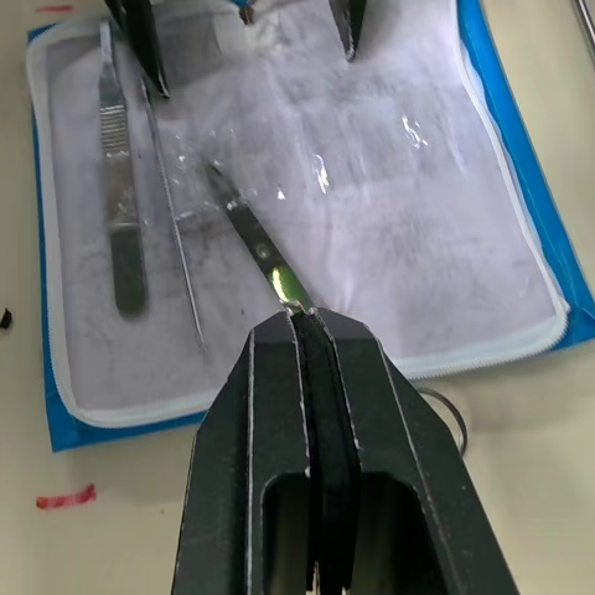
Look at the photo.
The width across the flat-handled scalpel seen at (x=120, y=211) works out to 1 centimeter.
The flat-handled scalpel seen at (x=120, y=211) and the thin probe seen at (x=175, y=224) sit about 2 centimeters from each other.
